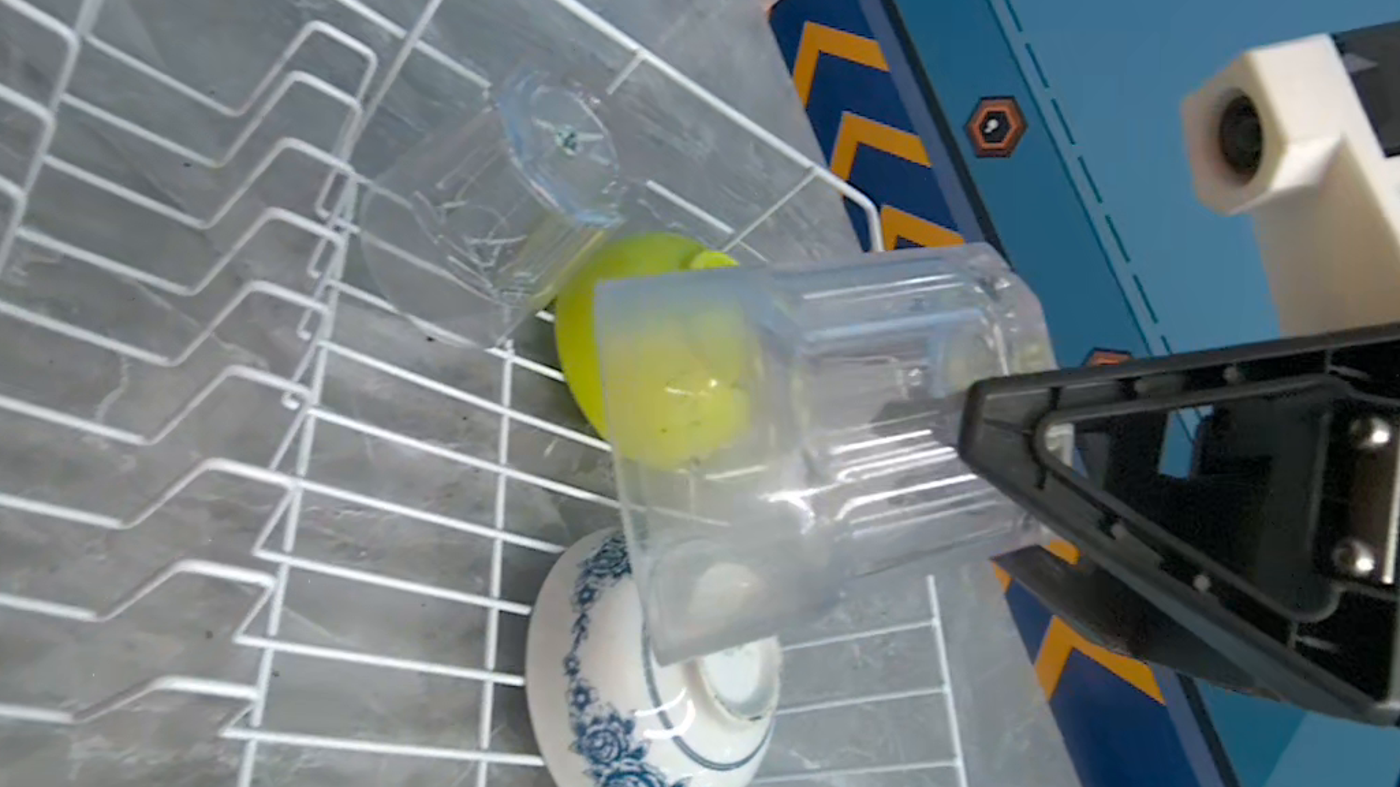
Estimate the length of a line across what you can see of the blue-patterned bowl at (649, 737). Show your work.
Physical span ≈ 9.9 cm
Opposite edges: (529, 626), (749, 778)
Apparent span = sqrt((749 - 529)^2 + (778 - 626)^2) = 267 px
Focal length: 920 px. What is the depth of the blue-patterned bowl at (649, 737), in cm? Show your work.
Distance = focal length * physical span / apparent span = 920 * 9.9 / 267 = 34.1 cm
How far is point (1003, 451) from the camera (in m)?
0.18
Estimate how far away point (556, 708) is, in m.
0.34
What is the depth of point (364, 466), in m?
0.36
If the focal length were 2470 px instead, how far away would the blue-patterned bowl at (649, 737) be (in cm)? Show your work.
Distance = focal length * physical span / apparent span = 2470 * 9.9 / 267 = 91.6 cm
